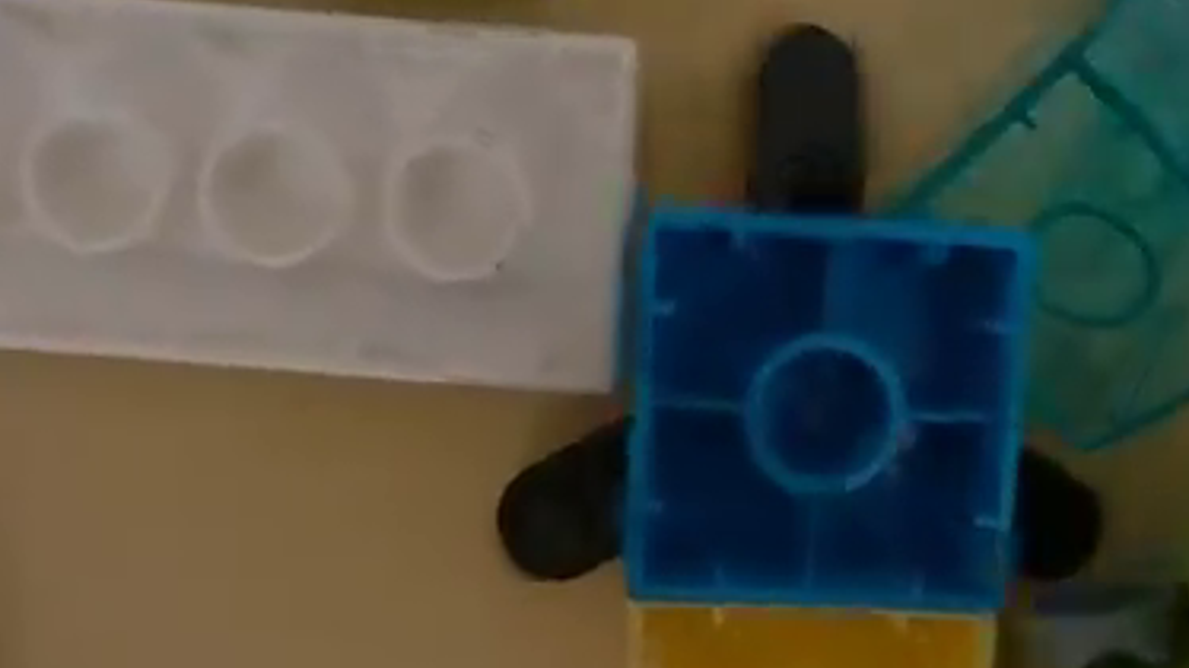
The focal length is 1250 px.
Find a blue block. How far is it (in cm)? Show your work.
Pixel: (831, 364)
Edges: (817, 602), (836, 217)
Size in pixels = √((836 − 817)² + (602 − 217)²) = 385 px
Real size ≈ 3.2 cm
Distance from the camera = focal length × real size / size in pixels = 1250 × 3.2 / 385 = 10.4 cm
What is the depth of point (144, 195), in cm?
11.1
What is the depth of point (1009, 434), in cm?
10.2
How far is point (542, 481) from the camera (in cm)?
12.4
